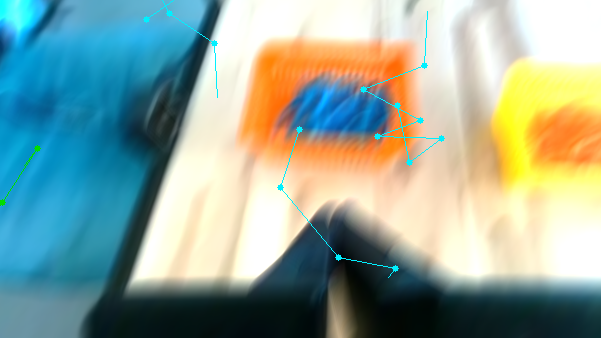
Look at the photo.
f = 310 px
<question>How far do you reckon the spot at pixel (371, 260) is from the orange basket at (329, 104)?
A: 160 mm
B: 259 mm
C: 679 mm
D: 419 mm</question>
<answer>B: 259 mm</answer>
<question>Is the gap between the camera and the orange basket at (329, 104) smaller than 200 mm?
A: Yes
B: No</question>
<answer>B: No</answer>
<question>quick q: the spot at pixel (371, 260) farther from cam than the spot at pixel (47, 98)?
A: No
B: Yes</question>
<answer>A: No</answer>
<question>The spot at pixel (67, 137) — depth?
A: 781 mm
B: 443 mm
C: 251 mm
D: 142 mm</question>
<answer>B: 443 mm</answer>
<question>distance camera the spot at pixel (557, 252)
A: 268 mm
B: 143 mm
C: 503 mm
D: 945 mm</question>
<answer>A: 268 mm</answer>
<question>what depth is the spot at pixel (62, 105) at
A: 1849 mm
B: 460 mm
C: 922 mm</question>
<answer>B: 460 mm</answer>
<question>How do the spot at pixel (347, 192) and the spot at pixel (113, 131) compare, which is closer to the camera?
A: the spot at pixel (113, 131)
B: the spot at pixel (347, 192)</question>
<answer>B: the spot at pixel (347, 192)</answer>
